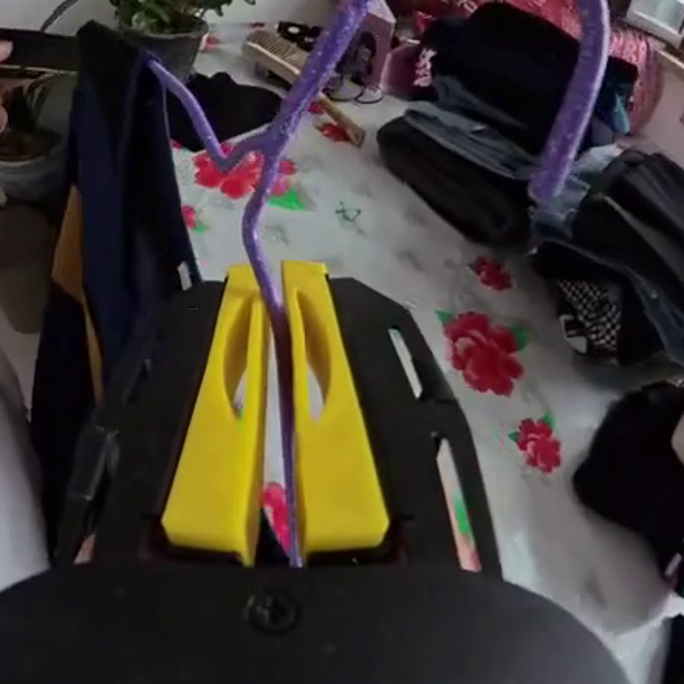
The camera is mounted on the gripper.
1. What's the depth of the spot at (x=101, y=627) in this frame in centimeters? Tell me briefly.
Around 4.3 centimetres.
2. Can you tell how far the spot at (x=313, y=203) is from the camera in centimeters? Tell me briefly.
76.6 centimetres or so.
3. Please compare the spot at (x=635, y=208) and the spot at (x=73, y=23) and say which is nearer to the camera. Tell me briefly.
The spot at (x=635, y=208) is closer.
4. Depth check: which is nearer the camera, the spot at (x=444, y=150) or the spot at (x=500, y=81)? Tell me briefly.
The spot at (x=500, y=81), by the look of it.
